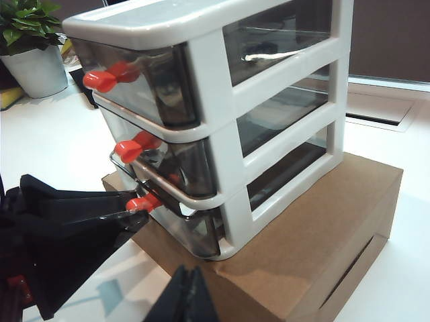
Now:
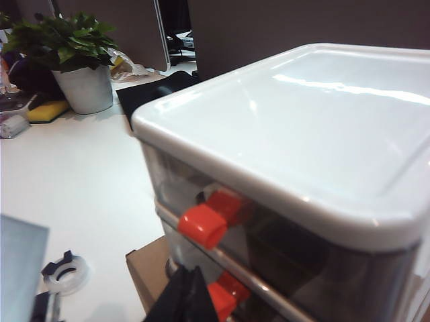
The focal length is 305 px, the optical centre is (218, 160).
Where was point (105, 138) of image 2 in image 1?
[65, 114]
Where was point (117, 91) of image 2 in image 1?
[70, 73]
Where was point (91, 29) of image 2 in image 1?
[34, 9]
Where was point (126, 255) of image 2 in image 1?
[102, 179]
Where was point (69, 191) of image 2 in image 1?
[38, 162]
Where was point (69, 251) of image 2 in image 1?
hidden
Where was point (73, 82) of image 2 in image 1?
[24, 65]
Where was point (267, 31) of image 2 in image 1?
out of view
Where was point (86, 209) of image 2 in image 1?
[57, 173]
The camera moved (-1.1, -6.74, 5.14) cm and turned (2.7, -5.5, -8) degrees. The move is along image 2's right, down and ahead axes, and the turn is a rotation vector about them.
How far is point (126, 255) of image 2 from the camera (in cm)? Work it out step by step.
In image 1: (102, 179)
Lens distortion: small
With the camera's turn undone = (102, 179) rotated by (-2.7, 5.5, 8) degrees = (132, 179)
Parallax in y = 179 − 255 = -76 px
Pixels from centre = 179 − 160 = 19 px
Depth = (focal length × move down − pixels from centre × move ahead) / parallax = (305 × (-6.74) − 19 × 5.14) / (-76) = (-2055.7 − 97.66) / (-76) = -2153.36 / (-76) = 28.3 cm
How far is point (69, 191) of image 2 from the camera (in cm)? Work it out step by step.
In image 1: (38, 162)
Lens distortion: small
With the camera's turn undone = (38, 162) rotated by (-2.7, 5.5, 8) degrees = (76, 154)
Parallax in y = 154 − 191 = -37 px
Pixels from centre = 154 − 160 = -6 px
Depth = (focal length × move down − pixels from centre × move ahead) / parallax = (305 × (-6.74) − (-6) × 5.14) / (-37) = (-2055.7 − (-30.84)) / (-37) = -2024.86 / (-37) = 54.7 cm
